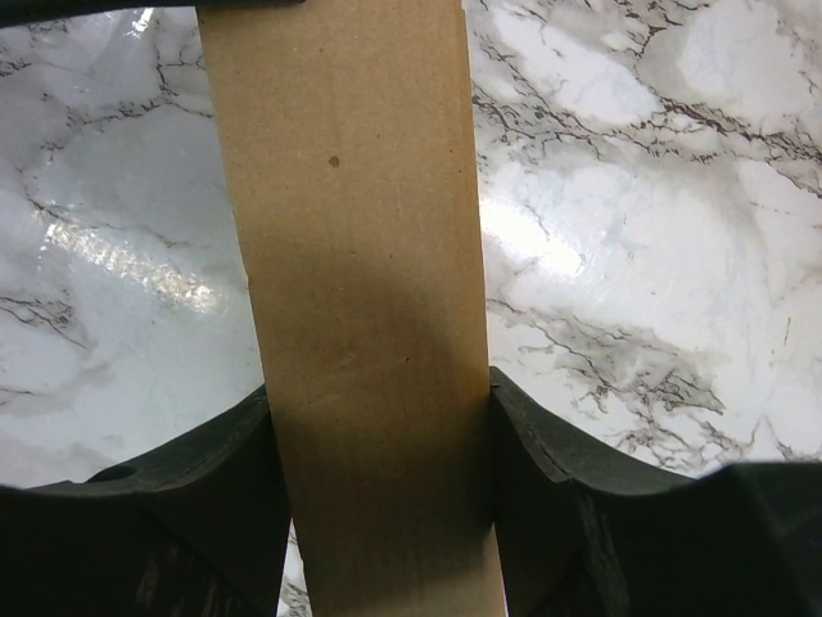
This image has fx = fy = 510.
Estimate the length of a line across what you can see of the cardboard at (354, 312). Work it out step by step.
True size ≈ 4.8 cm
Edges: (255, 321), (483, 301)
Apparent size = √((483 − 255)² + (321 − 301)²) = 229 px
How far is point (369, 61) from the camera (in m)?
0.09
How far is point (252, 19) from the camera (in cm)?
9.0
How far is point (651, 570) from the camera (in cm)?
4.8
